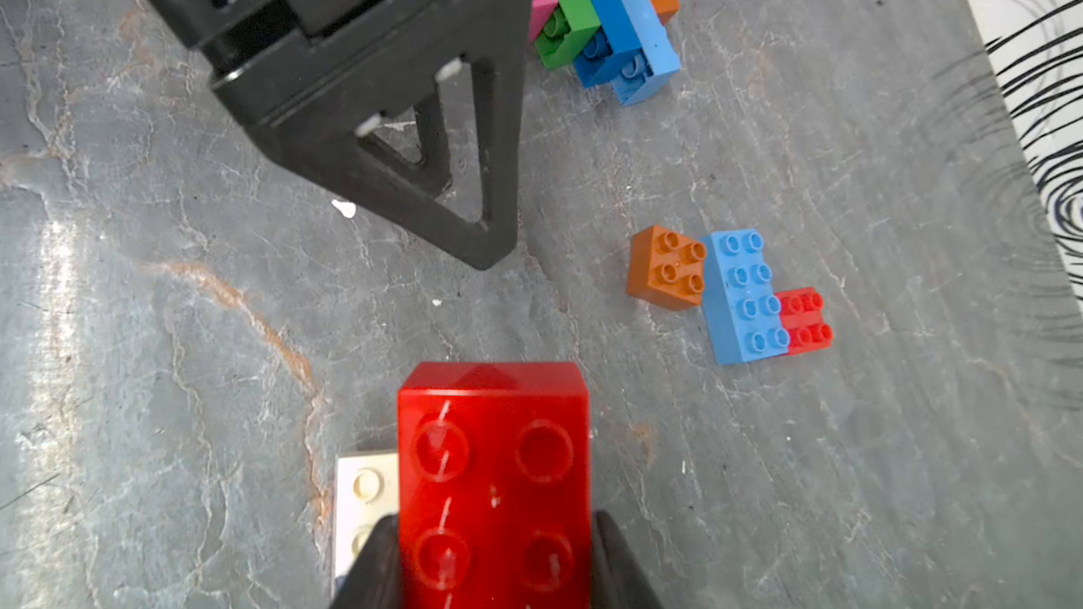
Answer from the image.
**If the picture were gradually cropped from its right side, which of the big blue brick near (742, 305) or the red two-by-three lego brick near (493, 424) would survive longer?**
The red two-by-three lego brick

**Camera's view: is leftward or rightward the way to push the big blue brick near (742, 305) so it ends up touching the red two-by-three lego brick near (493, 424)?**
Leftward

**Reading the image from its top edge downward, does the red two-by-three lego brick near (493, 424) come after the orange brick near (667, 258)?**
Yes

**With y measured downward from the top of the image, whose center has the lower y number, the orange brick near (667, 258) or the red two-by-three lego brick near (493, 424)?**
The orange brick

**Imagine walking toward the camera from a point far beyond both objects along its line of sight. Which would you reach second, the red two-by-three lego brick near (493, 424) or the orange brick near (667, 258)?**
The red two-by-three lego brick

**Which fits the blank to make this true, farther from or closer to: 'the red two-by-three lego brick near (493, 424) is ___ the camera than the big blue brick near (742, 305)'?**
Closer to

